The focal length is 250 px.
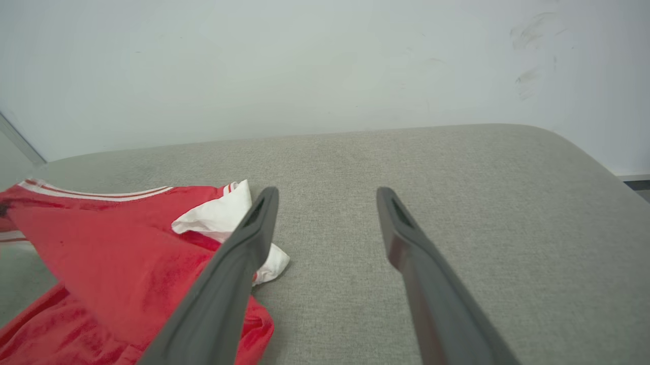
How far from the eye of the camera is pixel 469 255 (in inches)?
8.97

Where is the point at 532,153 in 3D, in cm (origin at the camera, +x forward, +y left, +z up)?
(34.2, -29.5, 3.6)

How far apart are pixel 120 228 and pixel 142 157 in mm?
263

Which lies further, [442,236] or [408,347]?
[442,236]

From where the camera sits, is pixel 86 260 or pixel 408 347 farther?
pixel 86 260

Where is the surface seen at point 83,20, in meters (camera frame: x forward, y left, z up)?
(0.506, 0.523, 0.348)

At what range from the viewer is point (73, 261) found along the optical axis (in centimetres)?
22.3

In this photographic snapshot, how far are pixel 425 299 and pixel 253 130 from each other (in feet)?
2.104

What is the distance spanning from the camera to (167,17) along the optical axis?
0.500m

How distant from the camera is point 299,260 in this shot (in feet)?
0.783

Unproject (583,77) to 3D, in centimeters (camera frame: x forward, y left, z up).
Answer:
(51.0, -56.7, 22.2)

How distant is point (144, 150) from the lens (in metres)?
0.508

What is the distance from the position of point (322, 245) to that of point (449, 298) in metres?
0.193

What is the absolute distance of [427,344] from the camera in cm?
6.2

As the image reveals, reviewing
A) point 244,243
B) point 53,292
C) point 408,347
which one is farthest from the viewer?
point 53,292

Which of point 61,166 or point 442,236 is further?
point 61,166

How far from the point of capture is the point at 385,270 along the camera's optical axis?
22.4 centimetres

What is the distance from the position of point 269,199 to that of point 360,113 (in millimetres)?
542

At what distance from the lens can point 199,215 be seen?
0.280 meters

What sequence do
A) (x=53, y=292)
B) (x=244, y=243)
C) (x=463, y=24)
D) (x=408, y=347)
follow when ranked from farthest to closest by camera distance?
(x=463, y=24)
(x=53, y=292)
(x=408, y=347)
(x=244, y=243)

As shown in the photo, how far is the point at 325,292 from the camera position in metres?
0.215

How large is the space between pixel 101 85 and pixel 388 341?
0.814 m

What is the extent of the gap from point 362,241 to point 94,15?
0.719 m
